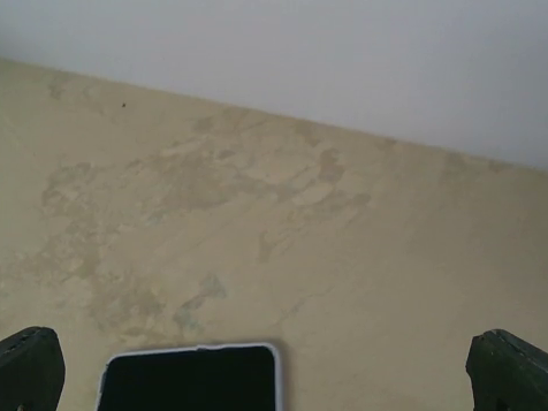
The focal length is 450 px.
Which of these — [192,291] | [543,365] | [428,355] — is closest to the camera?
[543,365]

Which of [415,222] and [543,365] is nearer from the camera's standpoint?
[543,365]

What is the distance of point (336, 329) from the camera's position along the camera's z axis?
1.227ft

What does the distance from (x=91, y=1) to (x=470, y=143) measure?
469 millimetres

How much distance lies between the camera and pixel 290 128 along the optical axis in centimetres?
52.7

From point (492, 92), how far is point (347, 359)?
0.849 feet

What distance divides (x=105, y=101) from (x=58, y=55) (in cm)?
13.3

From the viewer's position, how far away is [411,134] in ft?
1.557

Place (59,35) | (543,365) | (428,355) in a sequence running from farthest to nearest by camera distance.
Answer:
(59,35), (428,355), (543,365)

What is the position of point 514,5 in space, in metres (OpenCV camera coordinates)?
(0.175, -0.146, 0.329)

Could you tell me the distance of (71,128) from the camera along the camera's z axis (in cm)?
60.7

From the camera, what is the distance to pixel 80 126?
23.88 inches

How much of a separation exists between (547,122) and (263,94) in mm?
292

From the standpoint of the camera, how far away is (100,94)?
2.103 feet

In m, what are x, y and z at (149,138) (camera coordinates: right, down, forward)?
(-0.158, -0.084, 0.563)

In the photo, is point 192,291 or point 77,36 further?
point 77,36

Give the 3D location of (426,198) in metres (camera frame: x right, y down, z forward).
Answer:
(0.145, -0.007, 0.434)

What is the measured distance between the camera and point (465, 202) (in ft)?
1.390

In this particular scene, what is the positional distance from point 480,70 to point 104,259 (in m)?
0.397

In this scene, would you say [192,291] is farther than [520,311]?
Yes

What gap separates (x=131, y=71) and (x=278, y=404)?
48.3 cm

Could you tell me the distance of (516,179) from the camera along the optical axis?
1.407ft

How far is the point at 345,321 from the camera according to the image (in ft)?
1.235
